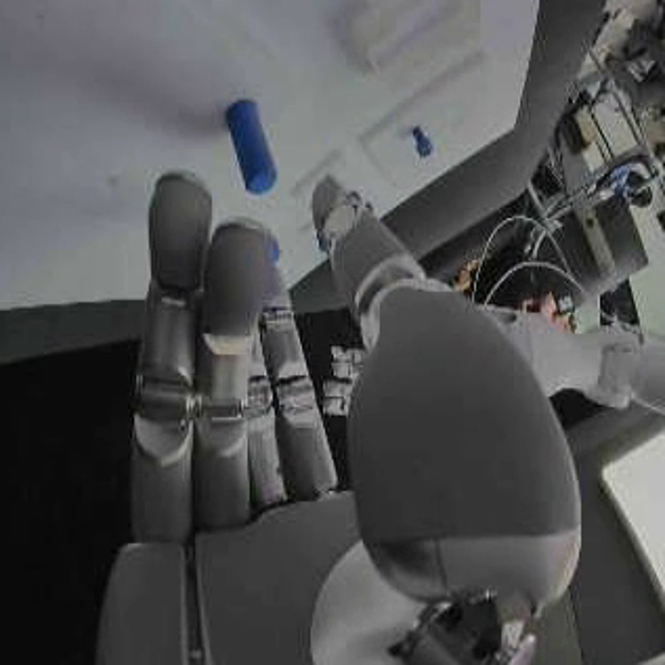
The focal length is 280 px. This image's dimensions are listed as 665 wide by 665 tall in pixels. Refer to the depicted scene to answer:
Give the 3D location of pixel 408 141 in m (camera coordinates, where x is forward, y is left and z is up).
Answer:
(0.221, -0.066, 0.135)

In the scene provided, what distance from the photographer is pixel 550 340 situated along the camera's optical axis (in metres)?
0.377

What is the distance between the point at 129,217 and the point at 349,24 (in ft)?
0.516

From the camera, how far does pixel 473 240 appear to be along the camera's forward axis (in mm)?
1326

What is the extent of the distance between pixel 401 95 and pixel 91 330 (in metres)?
0.342

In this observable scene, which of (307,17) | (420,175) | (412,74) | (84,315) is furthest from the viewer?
(420,175)

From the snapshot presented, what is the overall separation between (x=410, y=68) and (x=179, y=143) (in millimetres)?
146

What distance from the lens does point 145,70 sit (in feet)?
0.273

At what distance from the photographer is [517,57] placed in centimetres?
15.7

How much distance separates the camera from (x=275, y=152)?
17.3 centimetres

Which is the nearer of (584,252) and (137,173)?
(137,173)

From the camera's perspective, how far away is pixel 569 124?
892 millimetres

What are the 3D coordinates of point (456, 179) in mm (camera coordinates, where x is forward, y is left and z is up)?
(356, -176, 176)

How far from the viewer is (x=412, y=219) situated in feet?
1.426

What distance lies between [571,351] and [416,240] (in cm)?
34.3

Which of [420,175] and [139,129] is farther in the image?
[420,175]

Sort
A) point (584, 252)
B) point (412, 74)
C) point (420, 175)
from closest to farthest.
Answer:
point (412, 74) → point (420, 175) → point (584, 252)

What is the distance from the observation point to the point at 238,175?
0.172 metres

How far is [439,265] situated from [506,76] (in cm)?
127.7

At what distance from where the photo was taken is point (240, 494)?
0.082m

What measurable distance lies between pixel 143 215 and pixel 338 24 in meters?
0.148

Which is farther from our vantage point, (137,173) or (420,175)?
(420,175)

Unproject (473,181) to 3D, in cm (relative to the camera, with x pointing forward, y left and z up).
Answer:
(38.6, -22.1, 19.1)
